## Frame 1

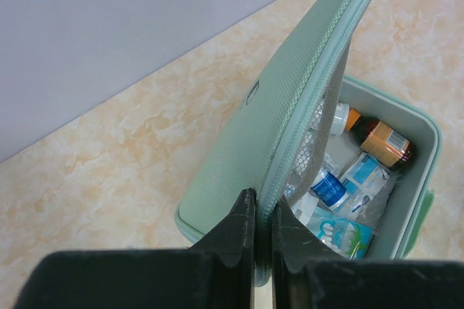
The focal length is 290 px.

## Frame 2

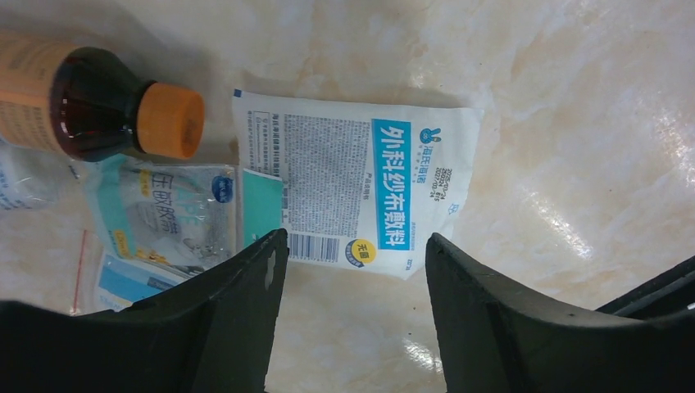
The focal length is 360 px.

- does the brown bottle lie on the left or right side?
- left
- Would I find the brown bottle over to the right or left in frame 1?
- right
